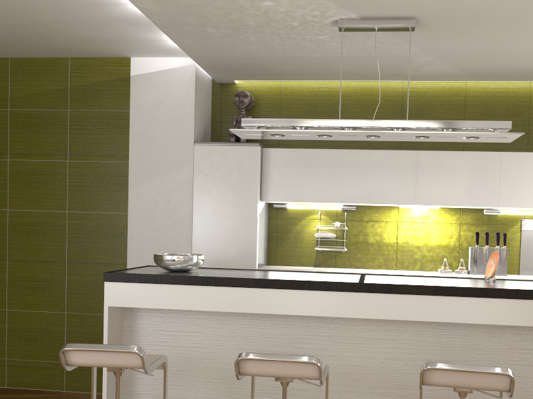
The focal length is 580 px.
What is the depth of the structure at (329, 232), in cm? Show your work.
Opposite edges: (319, 211), (319, 251)
Physical size ≈ 34.4 cm
Size in pixels = 251 - 211 = 40 px
Distance from the camera = focal length * physical size / size in pixels = 580 * 34.4 / 40 = 498.8 cm
